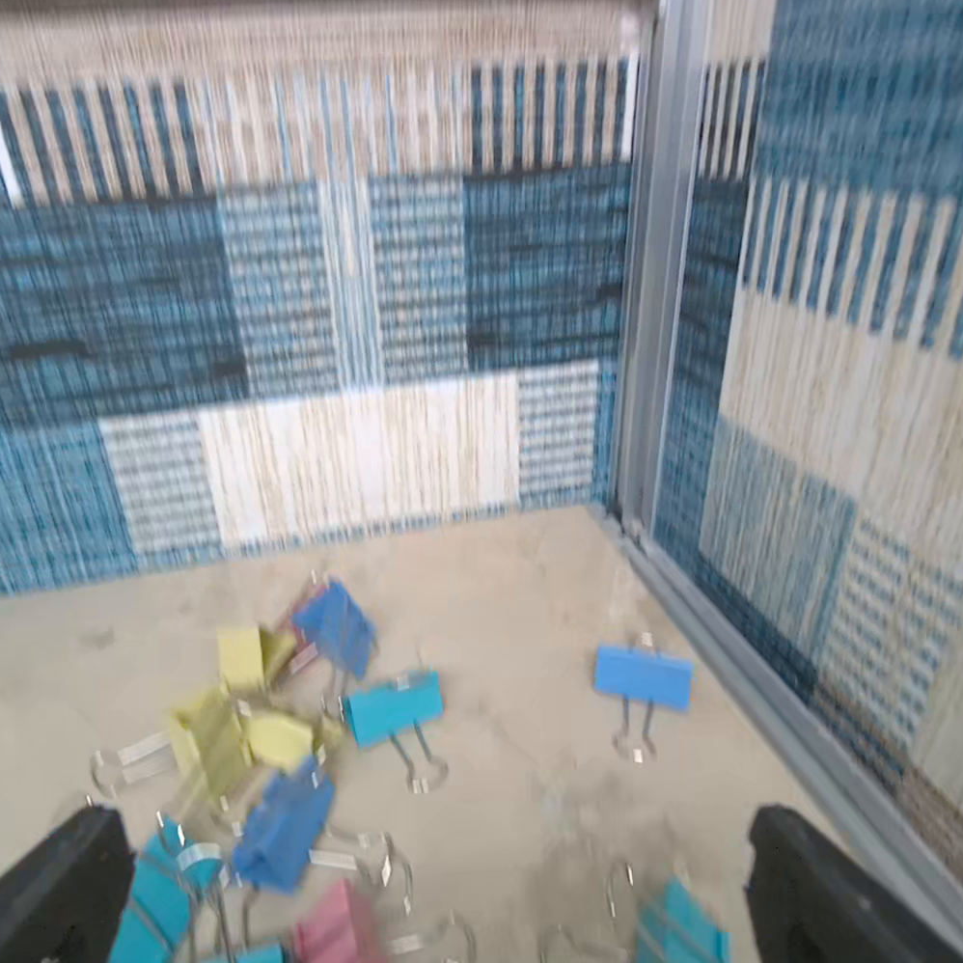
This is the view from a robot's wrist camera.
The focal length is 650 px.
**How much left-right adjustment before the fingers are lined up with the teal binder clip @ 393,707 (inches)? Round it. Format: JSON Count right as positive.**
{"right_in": -1}

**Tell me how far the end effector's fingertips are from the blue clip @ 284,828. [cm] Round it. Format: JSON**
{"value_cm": 23}

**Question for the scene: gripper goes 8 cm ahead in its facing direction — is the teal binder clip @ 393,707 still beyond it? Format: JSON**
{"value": true}

